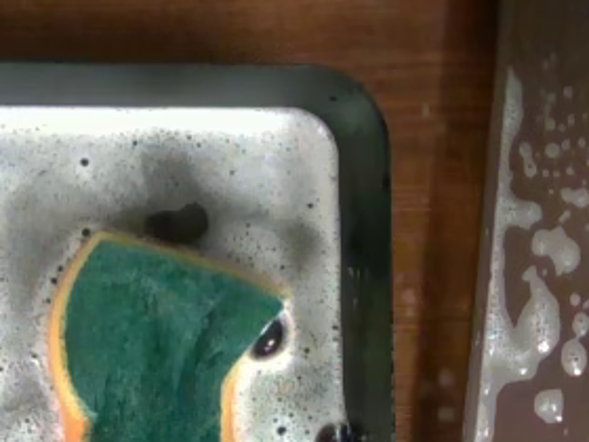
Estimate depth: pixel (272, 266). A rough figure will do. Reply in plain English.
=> Roughly 240 mm from the viewpoint.
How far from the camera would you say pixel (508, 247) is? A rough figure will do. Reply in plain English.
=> Approximately 268 mm.
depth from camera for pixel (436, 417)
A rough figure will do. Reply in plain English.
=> About 258 mm.
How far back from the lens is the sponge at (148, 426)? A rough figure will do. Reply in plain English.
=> 204 mm.
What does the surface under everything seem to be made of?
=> Wood, or a wood-look material
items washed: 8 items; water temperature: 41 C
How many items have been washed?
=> 8 items have been washed.
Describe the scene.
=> A green scouring sponge with yellowish edges sits in soapy suds inside a dark-rimmed container. The container rests on a reddish-brown wooden surface. On the right is a brownish strip or surface with patches of white foam on it.
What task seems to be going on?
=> Washing or scrubbing with soapy water
